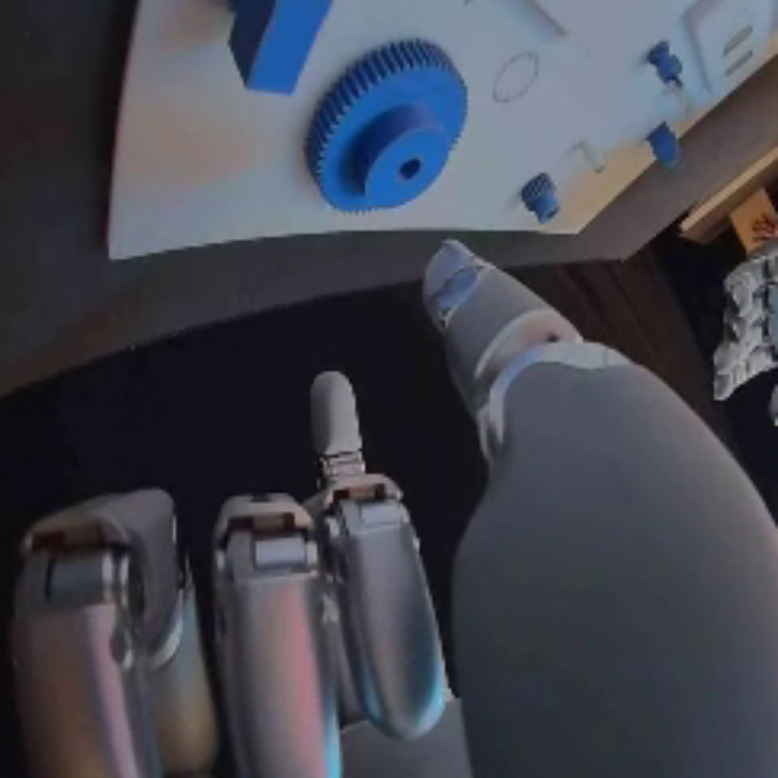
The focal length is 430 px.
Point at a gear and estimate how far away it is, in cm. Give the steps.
Pixel: (389, 123)
Opposite edges: (322, 193), (449, 66)
Apparent span = √((449 - 322)² + (193 - 66)²) = 180 px
Real span ≈ 5.5 cm
Distance from the camera = focal length · real span / apparent span = 430 · 5.5 / 180 = 13.1 cm
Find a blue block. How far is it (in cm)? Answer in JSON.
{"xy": [280, 8], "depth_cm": 6.3}
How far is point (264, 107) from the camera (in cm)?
10.8
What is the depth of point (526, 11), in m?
0.125
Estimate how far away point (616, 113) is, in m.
0.227
